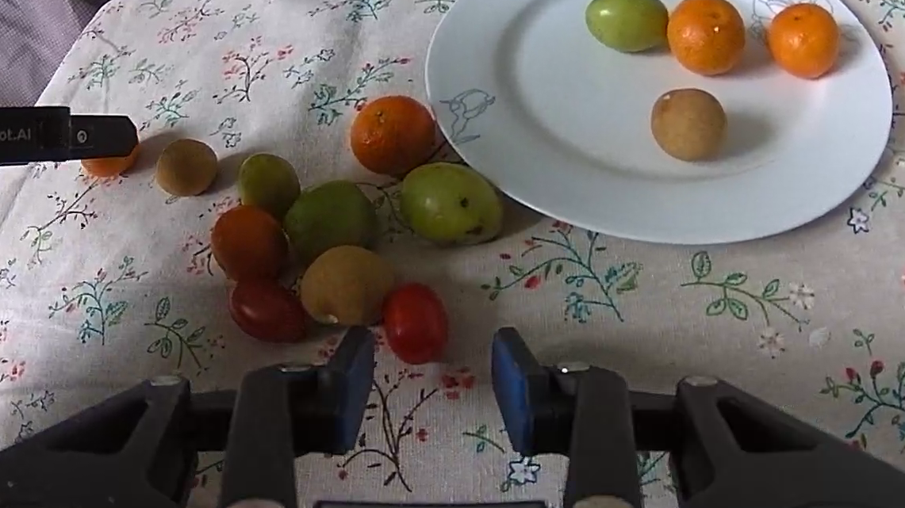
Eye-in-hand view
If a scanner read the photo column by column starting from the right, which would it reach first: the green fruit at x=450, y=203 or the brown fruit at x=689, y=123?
The brown fruit

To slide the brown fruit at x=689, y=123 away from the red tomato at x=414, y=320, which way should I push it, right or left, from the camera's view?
Right

